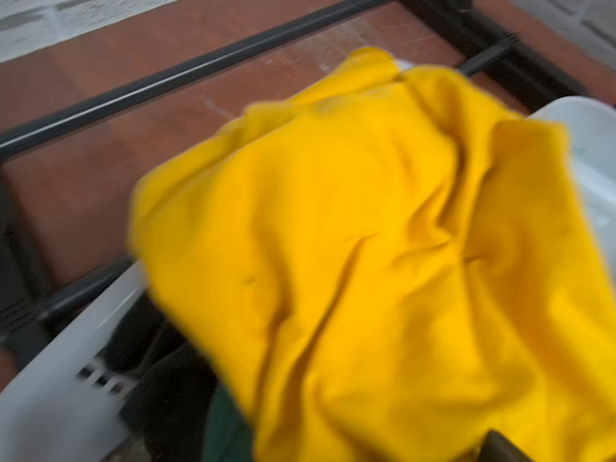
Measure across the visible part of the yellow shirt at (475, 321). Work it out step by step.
Physical span ≈ 13.8 cm
Endpoints: (245, 415), (605, 268)
Span in the image = sqrt((605 - 245)^2 + (415 - 268)^2) = 389 px
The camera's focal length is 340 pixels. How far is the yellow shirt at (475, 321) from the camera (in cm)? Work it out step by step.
Distance from the camera = focal length * physical span / span in the image = 340 * 13.8 / 389 = 12.1 cm
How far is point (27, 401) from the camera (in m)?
0.146
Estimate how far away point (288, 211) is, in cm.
12.4
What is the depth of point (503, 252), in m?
0.137
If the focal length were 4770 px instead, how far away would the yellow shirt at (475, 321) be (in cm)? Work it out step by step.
Distance from the camera = focal length * physical span / span in the image = 4770 * 13.8 / 389 = 169.2 cm
